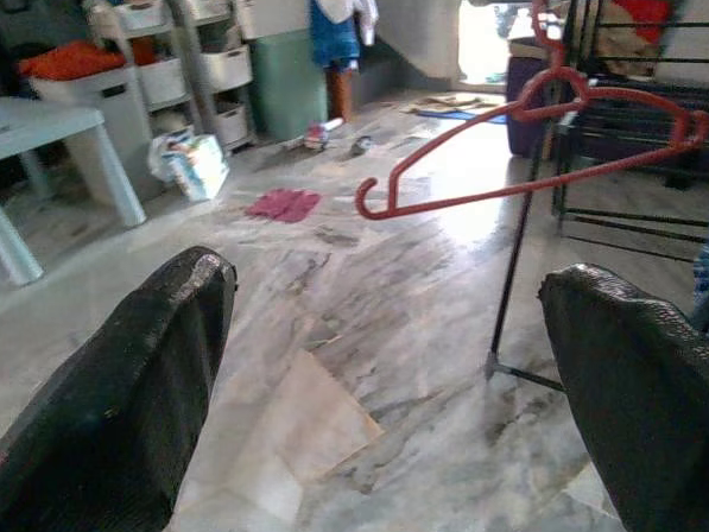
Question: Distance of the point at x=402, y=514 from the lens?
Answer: 0.870 meters

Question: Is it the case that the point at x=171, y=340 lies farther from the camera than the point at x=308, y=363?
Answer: No

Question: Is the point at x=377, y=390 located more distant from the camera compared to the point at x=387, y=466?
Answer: Yes

